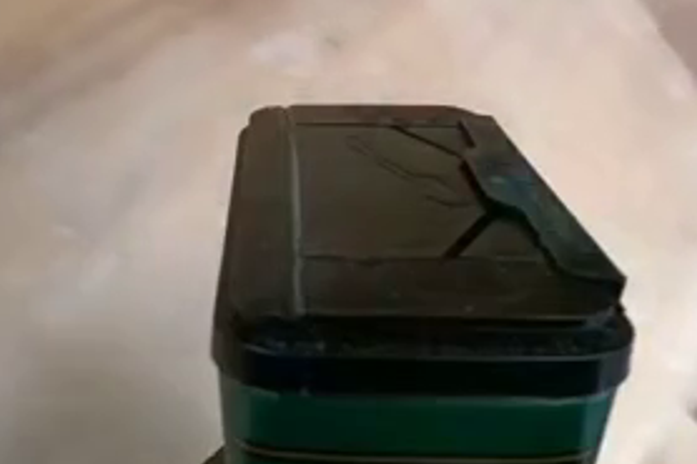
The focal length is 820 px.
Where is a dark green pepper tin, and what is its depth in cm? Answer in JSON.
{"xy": [424, 334], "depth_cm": 5.9}
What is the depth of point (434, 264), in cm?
6.6
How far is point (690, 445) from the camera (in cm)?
23.5
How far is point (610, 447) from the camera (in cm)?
21.6
